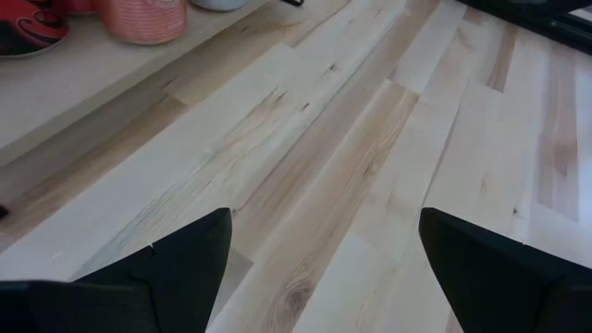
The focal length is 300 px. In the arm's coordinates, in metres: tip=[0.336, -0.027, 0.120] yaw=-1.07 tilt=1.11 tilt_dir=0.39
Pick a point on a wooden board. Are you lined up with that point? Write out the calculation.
Wooden board: at (60, 83)
Where the gripper would land, going straight down: (276, 315)
Offset right in the picture ~ -0.166 m
Offset up in the picture ~ 0.119 m
Picture right, in the arm's axes = (cos(yaw), sin(yaw)) = (cos(-1.07), sin(-1.07)) = (0.480, -0.877)
Picture up, in the arm's axes = (-sin(yaw), cos(yaw)) = (0.877, 0.480)
Move = offset right * picture right + offset up * picture up = -0.166 * (0.480, -0.877) + 0.119 * (0.877, 0.480) = (0.025, 0.203) m
New position = tip + move = (0.336, -0.027) + (0.025, 0.203) = (0.361, 0.176) m
Distance to move = sqrt(0.025**2 + 0.203**2) = 0.205 m
Lined up (within 0.02 m)? 0.205 >= 0.02, so no
